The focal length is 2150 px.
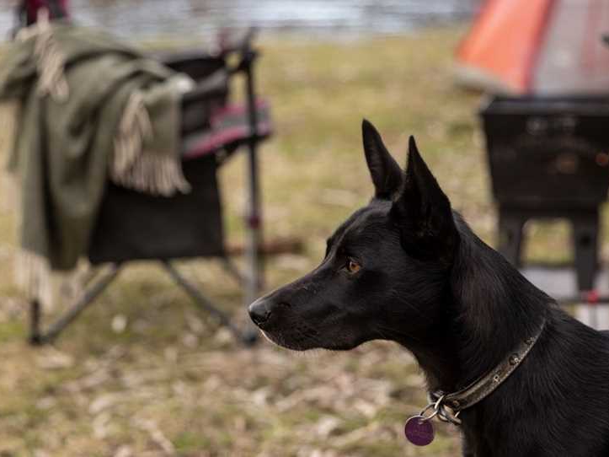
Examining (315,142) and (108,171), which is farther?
(315,142)

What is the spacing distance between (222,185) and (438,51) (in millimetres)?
9732

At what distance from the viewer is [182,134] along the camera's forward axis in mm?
10445

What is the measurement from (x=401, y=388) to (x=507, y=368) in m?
4.63

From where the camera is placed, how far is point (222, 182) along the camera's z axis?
55.7ft

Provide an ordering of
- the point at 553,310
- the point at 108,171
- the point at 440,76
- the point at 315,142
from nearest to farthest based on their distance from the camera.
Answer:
the point at 553,310 < the point at 108,171 < the point at 315,142 < the point at 440,76

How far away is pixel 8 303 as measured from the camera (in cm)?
1216

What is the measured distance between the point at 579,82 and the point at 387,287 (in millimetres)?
13147

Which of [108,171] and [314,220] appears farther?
[314,220]

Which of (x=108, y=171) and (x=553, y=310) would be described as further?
(x=108, y=171)

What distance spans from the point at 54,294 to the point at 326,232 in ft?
13.0

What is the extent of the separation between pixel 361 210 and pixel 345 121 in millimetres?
14564

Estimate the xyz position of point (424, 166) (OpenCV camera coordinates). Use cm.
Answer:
(27, -14, 489)

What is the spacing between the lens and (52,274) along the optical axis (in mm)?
10391

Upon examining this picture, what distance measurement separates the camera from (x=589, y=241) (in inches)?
404

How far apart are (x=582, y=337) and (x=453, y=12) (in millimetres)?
26835

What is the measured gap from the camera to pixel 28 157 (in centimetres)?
1012

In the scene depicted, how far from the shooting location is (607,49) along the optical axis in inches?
717

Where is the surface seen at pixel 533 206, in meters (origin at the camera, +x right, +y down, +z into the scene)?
(1.07, -0.10, 10.08)

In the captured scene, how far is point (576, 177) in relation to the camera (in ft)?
32.2

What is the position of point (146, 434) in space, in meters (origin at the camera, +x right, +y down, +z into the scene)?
(-0.67, 0.87, 9.08)

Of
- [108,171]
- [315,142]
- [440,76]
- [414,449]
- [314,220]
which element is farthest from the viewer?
[440,76]

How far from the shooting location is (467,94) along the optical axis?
70.4 feet
